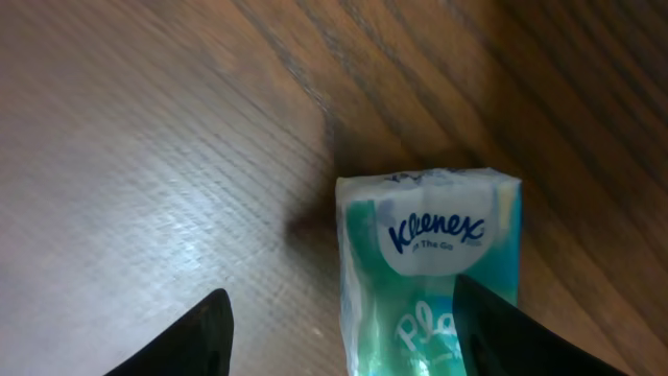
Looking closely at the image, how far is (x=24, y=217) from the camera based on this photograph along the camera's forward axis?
122 millimetres

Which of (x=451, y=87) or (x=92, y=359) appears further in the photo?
(x=92, y=359)

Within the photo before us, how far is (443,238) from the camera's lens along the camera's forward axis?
9.6 centimetres

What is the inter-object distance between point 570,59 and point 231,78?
0.113 metres

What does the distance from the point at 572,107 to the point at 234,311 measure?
0.463 feet

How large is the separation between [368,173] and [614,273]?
10.0 cm

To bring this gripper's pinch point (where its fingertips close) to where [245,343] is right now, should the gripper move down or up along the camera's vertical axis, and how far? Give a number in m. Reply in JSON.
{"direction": "down", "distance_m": 0.026}

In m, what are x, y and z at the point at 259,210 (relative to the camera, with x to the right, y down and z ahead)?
(-0.026, 0.009, 0.121)

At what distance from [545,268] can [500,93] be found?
0.067m

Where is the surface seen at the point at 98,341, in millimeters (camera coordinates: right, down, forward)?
(-91, 61, 132)

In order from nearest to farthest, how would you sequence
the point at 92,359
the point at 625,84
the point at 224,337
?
1. the point at 224,337
2. the point at 625,84
3. the point at 92,359

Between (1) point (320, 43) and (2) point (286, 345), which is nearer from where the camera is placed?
(1) point (320, 43)

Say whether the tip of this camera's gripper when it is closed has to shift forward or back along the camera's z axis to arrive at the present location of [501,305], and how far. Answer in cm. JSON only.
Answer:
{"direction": "back", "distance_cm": 2.1}

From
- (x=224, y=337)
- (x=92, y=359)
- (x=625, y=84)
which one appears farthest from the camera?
(x=92, y=359)

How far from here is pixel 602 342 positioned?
0.428ft

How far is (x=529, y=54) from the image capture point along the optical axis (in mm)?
111

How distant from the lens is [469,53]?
0.363 feet

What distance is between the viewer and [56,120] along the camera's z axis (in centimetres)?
11.6

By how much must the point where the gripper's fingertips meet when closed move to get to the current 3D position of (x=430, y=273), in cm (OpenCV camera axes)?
(2.9, -1.0, 0.2)

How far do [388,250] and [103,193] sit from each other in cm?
10.2

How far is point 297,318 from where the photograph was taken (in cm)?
12.9

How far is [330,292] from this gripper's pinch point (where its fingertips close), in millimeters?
33

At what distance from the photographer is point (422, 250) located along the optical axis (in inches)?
3.78

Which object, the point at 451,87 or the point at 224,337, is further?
the point at 451,87

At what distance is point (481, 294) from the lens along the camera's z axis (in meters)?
0.080

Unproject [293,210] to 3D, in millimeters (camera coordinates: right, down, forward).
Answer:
(-13, 9, 121)
